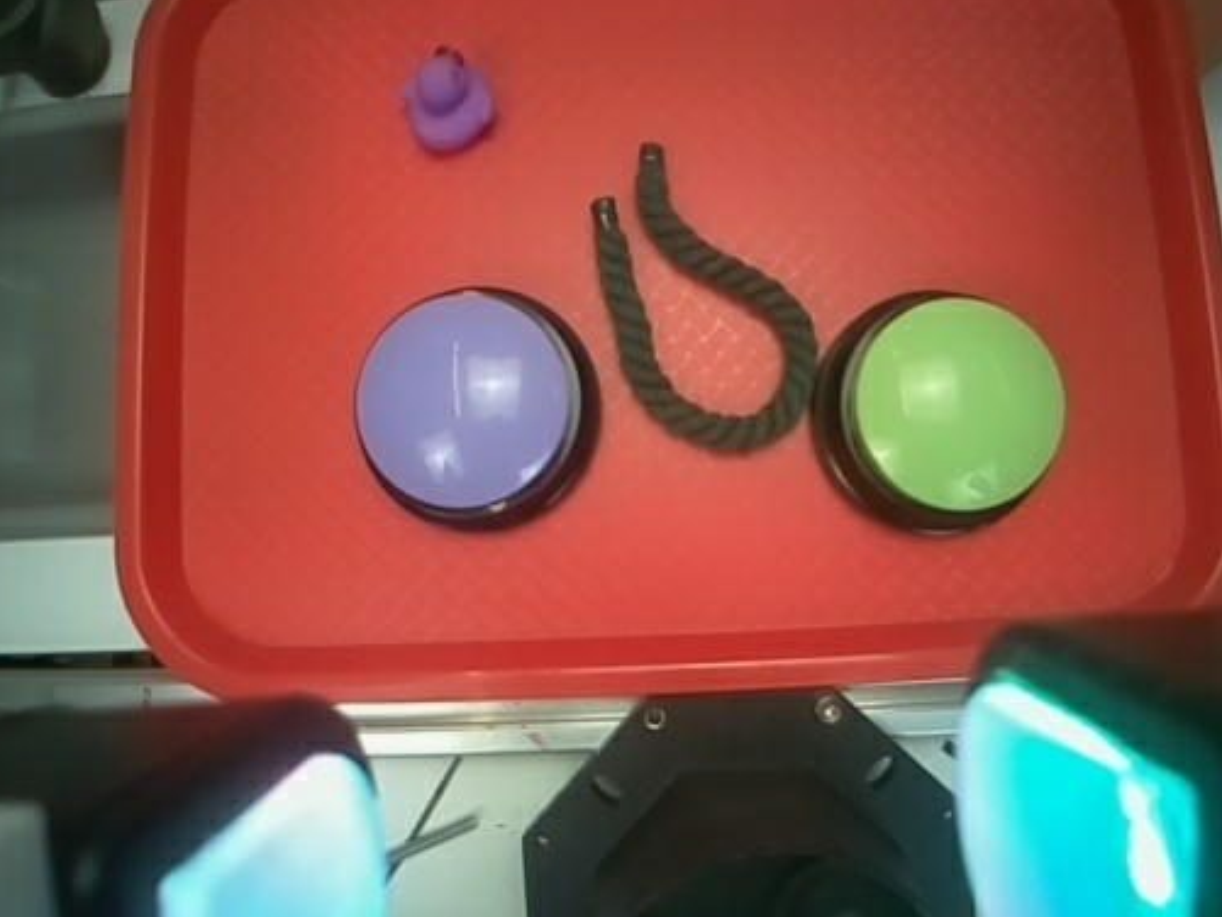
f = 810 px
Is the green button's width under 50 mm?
No
